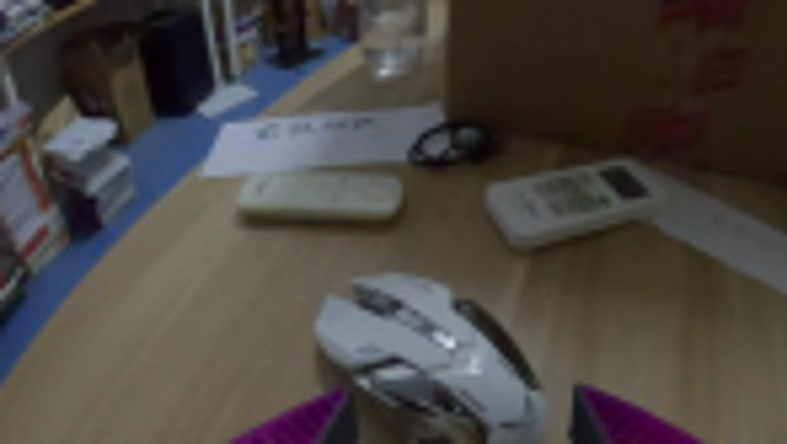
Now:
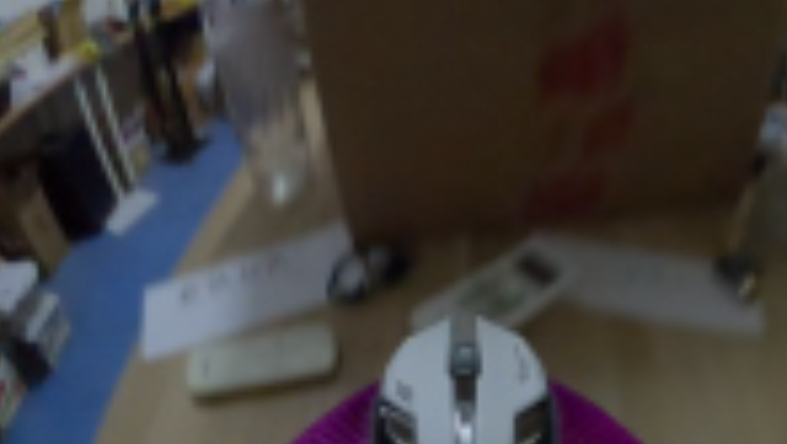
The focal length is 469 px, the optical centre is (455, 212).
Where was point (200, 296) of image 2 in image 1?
[279, 135]
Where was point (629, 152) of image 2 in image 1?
[738, 100]
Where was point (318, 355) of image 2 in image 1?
[382, 199]
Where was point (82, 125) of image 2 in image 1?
[197, 8]
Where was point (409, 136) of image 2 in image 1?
[529, 20]
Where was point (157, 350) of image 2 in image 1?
[217, 172]
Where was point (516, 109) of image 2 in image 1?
[638, 20]
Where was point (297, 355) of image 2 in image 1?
[359, 195]
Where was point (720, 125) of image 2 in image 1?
out of view
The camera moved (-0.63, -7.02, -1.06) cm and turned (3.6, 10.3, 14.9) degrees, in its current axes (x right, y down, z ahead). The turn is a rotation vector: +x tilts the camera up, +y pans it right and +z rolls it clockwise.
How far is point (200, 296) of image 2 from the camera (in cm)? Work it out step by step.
Match in image 1: (279, 135)
Lens distortion: too large to triangulate
Estimated depth ≈ 37.8 cm
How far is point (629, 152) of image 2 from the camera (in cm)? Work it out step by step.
Match in image 1: (738, 100)
Lens distortion: too large to triangulate
Estimated depth ≈ 38.9 cm
